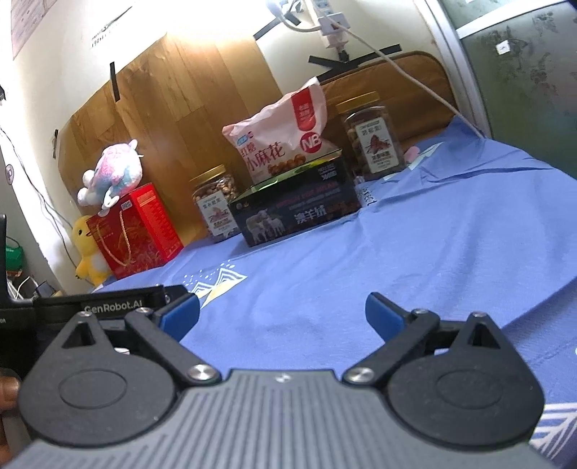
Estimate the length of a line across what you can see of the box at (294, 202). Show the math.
Real span: about 20.6 cm
Opposite edges: (237, 227), (352, 178)
Span in the image = sqrt((352 - 237)^2 + (227 - 178)^2) = 125 px
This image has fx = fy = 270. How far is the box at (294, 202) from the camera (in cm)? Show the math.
Distance from the camera = focal length * real span / span in the image = 270 * 20.6 / 125 = 44.5 cm
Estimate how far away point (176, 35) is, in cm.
49.6
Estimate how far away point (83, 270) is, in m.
0.64
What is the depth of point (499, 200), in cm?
22.5
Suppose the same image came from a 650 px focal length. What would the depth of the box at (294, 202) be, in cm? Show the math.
Distance from the camera = focal length * real span / span in the image = 650 * 20.6 / 125 = 107.1 cm
